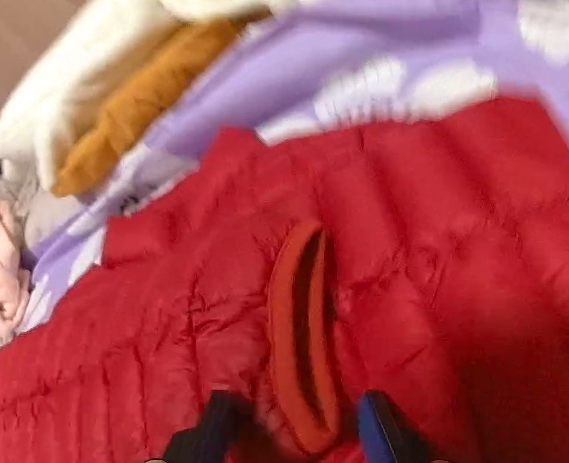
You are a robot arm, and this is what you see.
Could you check if point [186, 288] is closer to the camera than 84 mm?
No
What's the depth of point [420, 207] in this frame in millimeters? Reply in plain English.
Point [420, 207] has a depth from the camera of 125 mm.
Judging from the image, how far is point [380, 205] from point [128, 254] in millimeters? Reply in plain English.
The vector from point [380, 205] to point [128, 254] has a length of 221 mm.
Calculate the distance from point [186, 288] to point [420, 207]. (in millimeters) Reply in plain English.
From point [186, 288] to point [420, 207] it is 104 mm.
